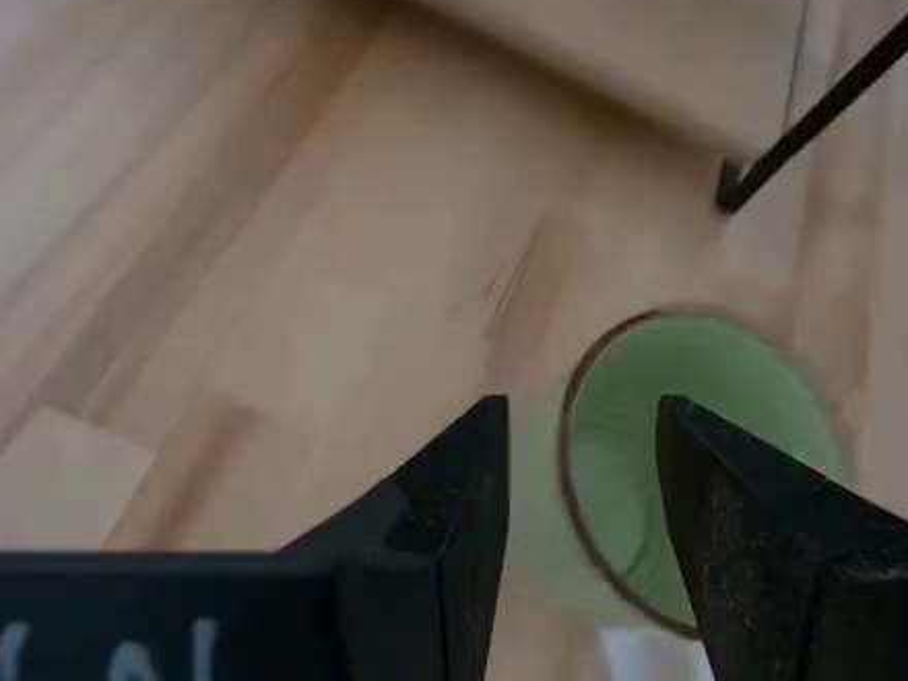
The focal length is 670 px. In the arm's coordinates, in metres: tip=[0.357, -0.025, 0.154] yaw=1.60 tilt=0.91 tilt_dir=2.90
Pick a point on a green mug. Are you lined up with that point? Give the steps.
Green mug: at (591, 543)
Going straight down, the gripper lands at: (422, 575)
Gap right in the image ≈ 0.022 m
Gap up in the image ≈ -0.007 m (measured parallel to the ground, though from here the point appears above the landing spot)
Image right, in the arm's axes = (cos(yaw), sin(yaw)) = (cos(1.60), sin(1.60)) = (-0.029, 1.000)
Image up, in the arm's axes = (-sin(yaw), cos(yaw)) = (-1.000, -0.029)
Move = gap right × image right + gap up × image up = 0.022 × (-0.029, 1.000) + (-0.007) × (-1.000, -0.029) = (0.006, 0.022) m
New position = tip + move = (0.357, -0.025) + (0.006, 0.022) = (0.363, -0.003) m
Length of the move = √(0.006² + 0.022²) = 0.023 m
Lined up (within 0.02 m)? 0.023 ≥ 0.02, so no
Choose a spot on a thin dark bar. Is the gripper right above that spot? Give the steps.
Thin dark bar: at (838, 104)
Going straight down, the gripper lands at: (422, 575)
Gap right in the image ≈ 0.141 m
Gap up in the image ≈ 0.175 m
Image right, in the arm's axes = (cos(yaw), sin(yaw)) = (cos(1.60), sin(1.60)) = (-0.029, 1.000)
Image up, in the arm's axes = (-sin(yaw), cos(yaw)) = (-1.000, -0.029)
Move = gap right × image right + gap up × image up = 0.141 × (-0.029, 1.000) + 0.175 × (-1.000, -0.029) = (-0.179, 0.136) m
New position = tip + move = (0.357, -0.025) + (-0.179, 0.136) = (0.178, 0.111) m
Length of the move = √((-0.179)² + 0.136²) = 0.225 m
Lined up (within 0.02 m)? 0.225 ≥ 0.02, so no
